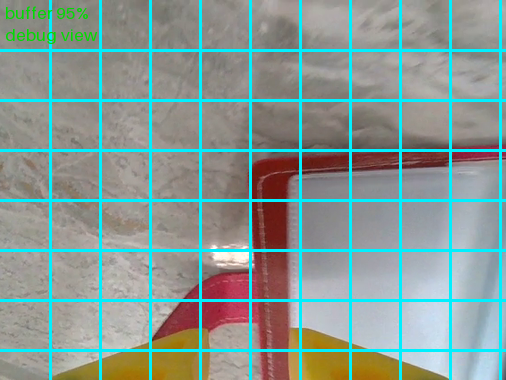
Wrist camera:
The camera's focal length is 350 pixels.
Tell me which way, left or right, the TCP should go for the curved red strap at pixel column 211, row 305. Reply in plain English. The curved red strap at pixel column 211, row 305 is positioned to the gripper's left.
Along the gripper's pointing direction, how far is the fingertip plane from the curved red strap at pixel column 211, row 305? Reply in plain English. The approach depth from the fingertips to the curved red strap at pixel column 211, row 305 is about 3.2 centimeters.
